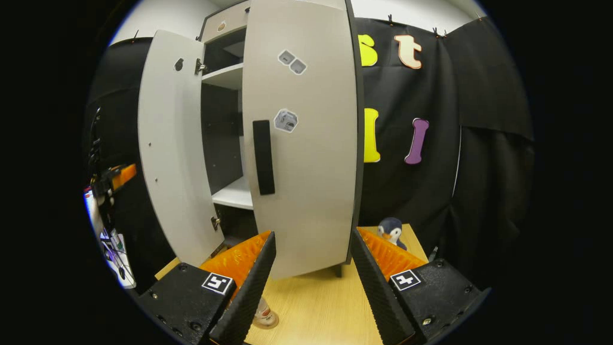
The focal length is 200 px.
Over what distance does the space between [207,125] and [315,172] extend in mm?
484

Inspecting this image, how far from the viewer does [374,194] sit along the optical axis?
3.675ft

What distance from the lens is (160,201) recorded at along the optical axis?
45.0 cm

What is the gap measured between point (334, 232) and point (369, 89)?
0.86m

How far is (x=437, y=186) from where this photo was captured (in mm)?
1093

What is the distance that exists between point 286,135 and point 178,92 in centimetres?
42.2

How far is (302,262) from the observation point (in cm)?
49.1

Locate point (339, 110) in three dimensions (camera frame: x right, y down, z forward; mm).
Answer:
(72, -153, 403)

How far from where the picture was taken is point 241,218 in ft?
3.02

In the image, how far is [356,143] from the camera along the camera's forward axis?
423 mm

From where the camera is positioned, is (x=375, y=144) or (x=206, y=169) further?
(x=375, y=144)

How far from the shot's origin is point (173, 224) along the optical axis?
49.6 cm

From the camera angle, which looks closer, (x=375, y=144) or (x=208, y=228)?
(x=208, y=228)

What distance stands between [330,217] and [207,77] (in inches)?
25.18

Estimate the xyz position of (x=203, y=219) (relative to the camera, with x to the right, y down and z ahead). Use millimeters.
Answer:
(-384, 200, 645)

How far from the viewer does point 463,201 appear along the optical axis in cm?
101.1

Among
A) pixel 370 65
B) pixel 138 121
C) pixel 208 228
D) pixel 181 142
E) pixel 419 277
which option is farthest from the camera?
pixel 370 65
